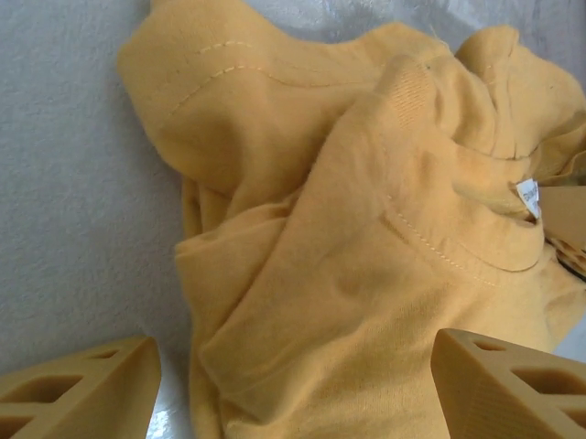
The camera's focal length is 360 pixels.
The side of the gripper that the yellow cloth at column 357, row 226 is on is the right.
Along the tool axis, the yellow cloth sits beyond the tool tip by 1.0 centimeters.
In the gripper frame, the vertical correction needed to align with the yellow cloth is 3.1 centimeters up.
